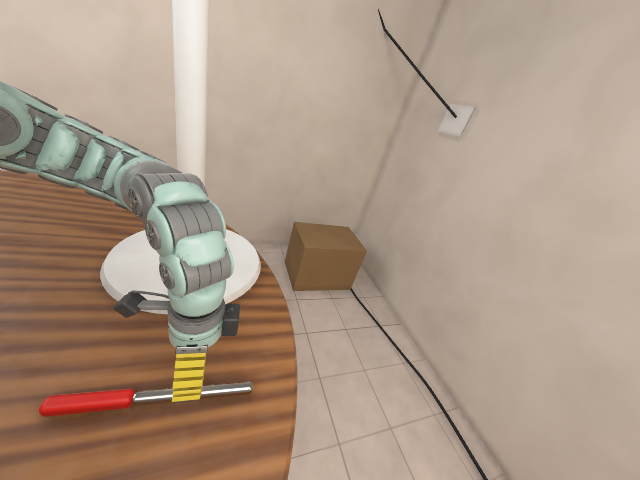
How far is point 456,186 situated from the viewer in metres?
1.510

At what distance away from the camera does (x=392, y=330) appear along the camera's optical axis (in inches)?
70.63

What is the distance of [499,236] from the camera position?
4.131 feet

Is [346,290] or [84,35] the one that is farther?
[346,290]

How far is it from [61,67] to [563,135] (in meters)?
2.569

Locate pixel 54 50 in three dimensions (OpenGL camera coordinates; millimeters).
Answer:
(-1425, 1017, -1271)

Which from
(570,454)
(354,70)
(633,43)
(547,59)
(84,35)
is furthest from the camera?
(354,70)

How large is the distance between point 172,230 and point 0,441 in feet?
1.578

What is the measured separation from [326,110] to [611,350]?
1.996m

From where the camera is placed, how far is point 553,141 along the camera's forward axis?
1.076 m

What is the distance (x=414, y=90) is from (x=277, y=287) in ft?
6.480

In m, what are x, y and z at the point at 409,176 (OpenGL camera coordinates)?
(0.718, 0.509, -1.899)

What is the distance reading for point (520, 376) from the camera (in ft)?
3.724

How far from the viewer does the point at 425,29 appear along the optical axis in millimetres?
1733

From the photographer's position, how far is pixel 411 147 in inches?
74.75

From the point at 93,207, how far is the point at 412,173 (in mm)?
1911

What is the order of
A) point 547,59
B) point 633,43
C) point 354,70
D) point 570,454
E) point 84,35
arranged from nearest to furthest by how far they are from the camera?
1. point 633,43
2. point 570,454
3. point 547,59
4. point 84,35
5. point 354,70

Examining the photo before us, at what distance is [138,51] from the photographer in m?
1.365

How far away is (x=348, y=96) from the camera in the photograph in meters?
1.826

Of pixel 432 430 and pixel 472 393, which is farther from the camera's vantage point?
pixel 472 393

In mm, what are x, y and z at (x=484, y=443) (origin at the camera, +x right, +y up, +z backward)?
(878, -1086, -1263)

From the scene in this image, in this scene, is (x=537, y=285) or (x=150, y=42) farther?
(x=150, y=42)

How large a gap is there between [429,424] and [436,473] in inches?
8.11
